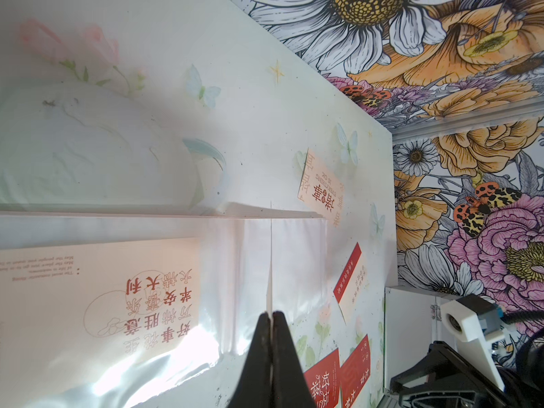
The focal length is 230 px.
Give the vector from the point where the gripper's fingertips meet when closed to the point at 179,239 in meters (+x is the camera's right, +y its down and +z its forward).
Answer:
(-0.090, -0.016, 0.127)

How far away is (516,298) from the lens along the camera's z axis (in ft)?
1.95

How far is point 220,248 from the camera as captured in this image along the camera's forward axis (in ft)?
0.84

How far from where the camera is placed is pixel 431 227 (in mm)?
730

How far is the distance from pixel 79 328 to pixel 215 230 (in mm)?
127

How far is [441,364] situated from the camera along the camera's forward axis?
0.953ft

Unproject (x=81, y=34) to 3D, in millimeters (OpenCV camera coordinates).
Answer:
(-154, -128, 182)

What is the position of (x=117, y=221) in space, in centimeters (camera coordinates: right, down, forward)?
(-13.1, 1.4, 19.5)

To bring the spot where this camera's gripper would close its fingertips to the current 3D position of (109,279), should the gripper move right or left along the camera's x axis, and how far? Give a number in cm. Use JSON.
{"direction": "left", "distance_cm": 13.0}

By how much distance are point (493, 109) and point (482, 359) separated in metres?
0.65

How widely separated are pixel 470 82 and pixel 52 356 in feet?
2.49

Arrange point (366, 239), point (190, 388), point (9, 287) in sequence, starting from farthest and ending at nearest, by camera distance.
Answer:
point (366, 239)
point (190, 388)
point (9, 287)

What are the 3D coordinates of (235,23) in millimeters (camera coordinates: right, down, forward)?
(-48, -223, 296)

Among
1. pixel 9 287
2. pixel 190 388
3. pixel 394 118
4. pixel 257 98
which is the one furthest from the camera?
pixel 394 118

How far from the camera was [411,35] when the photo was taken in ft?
1.18

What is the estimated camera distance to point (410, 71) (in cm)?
45.7

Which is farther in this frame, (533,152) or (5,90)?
(533,152)

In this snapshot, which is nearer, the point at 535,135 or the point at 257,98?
the point at 257,98

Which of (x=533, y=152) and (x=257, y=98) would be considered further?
(x=533, y=152)

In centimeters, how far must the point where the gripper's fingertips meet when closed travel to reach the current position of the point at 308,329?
32.8

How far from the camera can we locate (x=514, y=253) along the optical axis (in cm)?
59.8

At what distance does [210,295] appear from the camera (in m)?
0.24

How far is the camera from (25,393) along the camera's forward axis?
15.4 cm

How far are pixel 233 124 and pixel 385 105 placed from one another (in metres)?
0.50

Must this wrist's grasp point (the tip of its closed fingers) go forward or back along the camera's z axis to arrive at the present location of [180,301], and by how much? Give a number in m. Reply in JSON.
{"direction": "forward", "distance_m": 0.122}

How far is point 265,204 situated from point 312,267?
13.2 centimetres

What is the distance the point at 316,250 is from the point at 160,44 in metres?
0.33
